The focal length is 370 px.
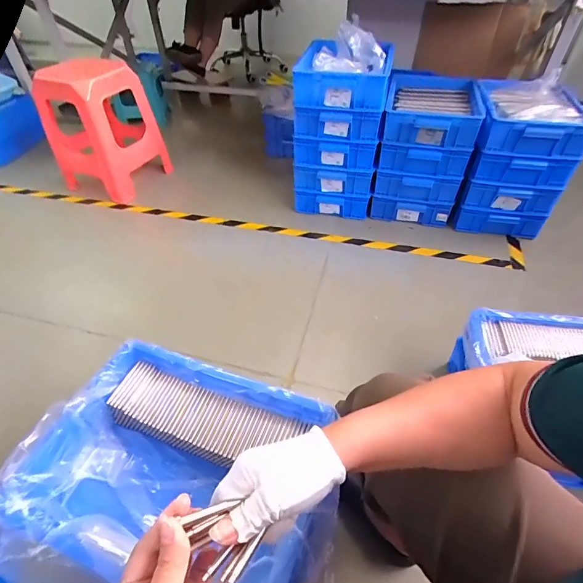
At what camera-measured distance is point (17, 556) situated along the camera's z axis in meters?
0.458

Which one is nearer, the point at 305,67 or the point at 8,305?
the point at 305,67

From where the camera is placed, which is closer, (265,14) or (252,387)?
(252,387)

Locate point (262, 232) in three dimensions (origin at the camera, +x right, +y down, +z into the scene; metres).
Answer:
(-0.106, -0.218, 1.383)

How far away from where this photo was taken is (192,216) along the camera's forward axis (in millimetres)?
1477

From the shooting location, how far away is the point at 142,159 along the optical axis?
1507 millimetres

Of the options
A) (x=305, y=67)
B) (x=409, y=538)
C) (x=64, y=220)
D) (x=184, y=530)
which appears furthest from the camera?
(x=64, y=220)

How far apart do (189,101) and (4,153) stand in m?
1.030

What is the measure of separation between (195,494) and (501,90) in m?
1.534

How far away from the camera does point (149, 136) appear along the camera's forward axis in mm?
1498

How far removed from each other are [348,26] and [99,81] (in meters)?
0.848

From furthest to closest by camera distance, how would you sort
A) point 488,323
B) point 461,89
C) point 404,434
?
1. point 461,89
2. point 488,323
3. point 404,434

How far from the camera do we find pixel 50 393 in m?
0.975

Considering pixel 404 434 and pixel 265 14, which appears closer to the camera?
pixel 404 434

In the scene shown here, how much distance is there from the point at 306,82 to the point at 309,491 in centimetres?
114.4

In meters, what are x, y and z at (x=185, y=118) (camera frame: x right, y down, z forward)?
(-0.696, -1.143, 2.456)

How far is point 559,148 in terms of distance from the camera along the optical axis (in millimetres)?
1123

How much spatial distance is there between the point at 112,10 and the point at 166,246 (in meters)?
1.540

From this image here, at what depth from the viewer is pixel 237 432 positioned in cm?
62.1

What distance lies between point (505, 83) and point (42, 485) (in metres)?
1.681

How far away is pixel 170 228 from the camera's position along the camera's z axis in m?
1.490

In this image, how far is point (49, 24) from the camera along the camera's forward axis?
1.618 m

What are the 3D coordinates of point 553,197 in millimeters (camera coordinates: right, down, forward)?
(863, -309, 1228)
